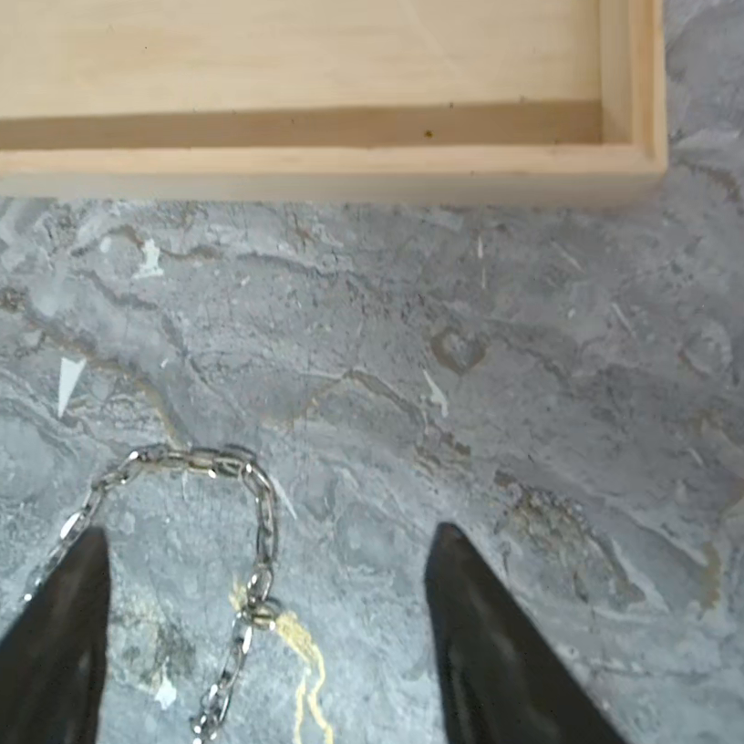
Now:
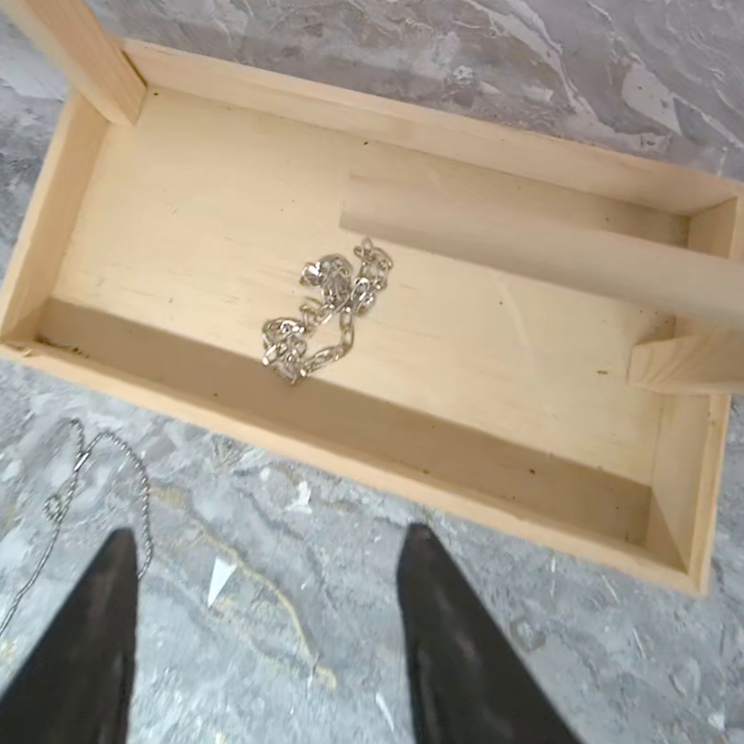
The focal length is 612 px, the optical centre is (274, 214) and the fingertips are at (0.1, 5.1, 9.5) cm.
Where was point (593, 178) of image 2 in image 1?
out of view
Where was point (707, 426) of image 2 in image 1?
out of view
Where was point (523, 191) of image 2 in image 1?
out of view
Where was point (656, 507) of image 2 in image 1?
[609, 118]
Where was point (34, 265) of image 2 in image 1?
out of view
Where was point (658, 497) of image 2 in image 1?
[606, 100]
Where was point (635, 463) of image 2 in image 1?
[572, 77]
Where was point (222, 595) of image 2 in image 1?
[73, 400]
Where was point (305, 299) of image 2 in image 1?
[124, 30]
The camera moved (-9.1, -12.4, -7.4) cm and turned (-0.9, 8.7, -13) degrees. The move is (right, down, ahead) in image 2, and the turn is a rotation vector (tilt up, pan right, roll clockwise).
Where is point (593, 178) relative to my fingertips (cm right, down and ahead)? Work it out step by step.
Same point in image 1: out of view, so can't triangulate
Depth ≈ 28.6 cm
Right of the camera = (x - centre x) · depth / focal length = (593 - 274) · 28.6 / 612 = 14.9 cm
Down from the camera = (y - centre y) · depth / focal length = (178 - 214) · 28.6 / 612 = -1.7 cm
Offset = (right, down, depth) - fingertips = (14.9, -1.7, 28.6) - (0.1, 5.1, 9.5) = (14.8, -6.8, 19.1) cm
Is that point where the fingertips would close? no
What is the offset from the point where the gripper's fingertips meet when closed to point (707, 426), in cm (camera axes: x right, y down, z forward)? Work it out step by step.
Same point in image 1: out of view, so can't triangulate
Depth ≈ 23.6 cm
Right of the camera ≈ 16.8 cm
Down from the camera ≈ 7.7 cm
Offset = (right, down, depth) - fingertips = (16.8, 7.7, 23.6) - (0.1, 5.1, 9.5) = (16.7, 2.6, 14.1) cm
Is that point where the fingertips would close? no
